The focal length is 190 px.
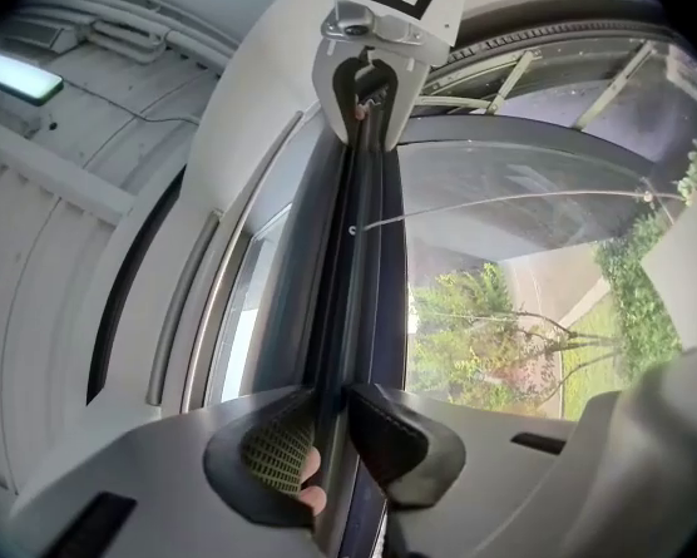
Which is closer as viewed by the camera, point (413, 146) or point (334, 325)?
point (334, 325)

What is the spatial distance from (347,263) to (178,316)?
0.631 meters

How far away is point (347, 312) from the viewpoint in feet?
0.398

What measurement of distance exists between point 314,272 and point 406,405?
9.7 cm

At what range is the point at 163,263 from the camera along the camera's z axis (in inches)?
18.74

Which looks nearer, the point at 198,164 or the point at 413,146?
the point at 413,146

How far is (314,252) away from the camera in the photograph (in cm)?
13.4

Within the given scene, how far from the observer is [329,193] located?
0.155m

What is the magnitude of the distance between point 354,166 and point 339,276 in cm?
11.5

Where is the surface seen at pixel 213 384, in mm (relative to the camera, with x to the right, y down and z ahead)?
(-442, 343, 481)

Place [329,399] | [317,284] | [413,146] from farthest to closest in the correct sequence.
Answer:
[413,146]
[317,284]
[329,399]

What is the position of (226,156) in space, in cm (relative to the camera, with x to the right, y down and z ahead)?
(-34.4, -36.1, 43.4)

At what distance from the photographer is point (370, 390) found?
0.317 ft

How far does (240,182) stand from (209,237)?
23.4 cm

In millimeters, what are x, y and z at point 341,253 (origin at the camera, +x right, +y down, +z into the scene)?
(-5, -18, 137)

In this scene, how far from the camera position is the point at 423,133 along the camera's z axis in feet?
1.011

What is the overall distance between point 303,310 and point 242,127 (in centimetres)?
52.3

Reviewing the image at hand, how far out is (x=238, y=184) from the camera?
1.750ft

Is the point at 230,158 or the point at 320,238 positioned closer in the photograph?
the point at 320,238

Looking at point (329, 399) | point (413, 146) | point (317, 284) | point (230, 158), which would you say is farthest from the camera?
point (230, 158)

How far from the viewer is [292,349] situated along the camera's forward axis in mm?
110

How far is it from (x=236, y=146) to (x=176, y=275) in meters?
0.454

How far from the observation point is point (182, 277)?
50.3 cm
